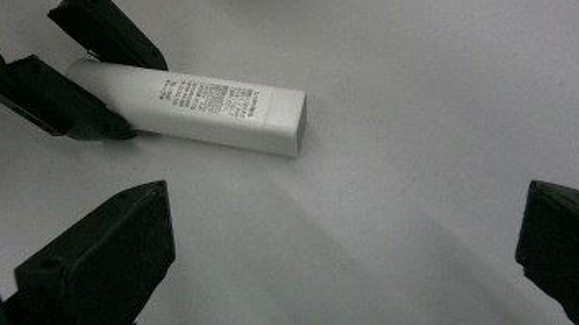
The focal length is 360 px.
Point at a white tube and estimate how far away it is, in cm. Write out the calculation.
Location: (246, 115)
Edges: (179, 135), (189, 76)
Size in pixels = √((189 - 179)² + (135 - 76)²) = 60 px
True size ≈ 2.2 cm
Distance = focal length × true size / size in pixels = 360 × 2.2 / 60 = 13.2 cm
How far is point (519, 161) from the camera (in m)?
0.134
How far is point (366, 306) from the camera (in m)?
0.114
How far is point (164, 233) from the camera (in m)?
0.079
